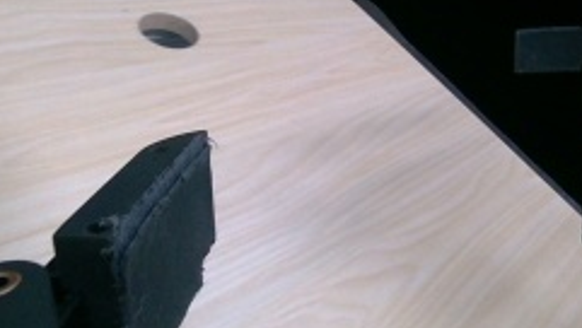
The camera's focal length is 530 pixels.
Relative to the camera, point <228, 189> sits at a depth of 36.5 cm.
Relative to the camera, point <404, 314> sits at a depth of 34.3 cm.
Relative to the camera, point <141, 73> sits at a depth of 41.2 cm.
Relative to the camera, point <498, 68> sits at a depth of 136.3 cm.
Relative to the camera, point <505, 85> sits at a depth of 135.6 cm.
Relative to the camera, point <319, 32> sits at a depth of 53.8 cm.
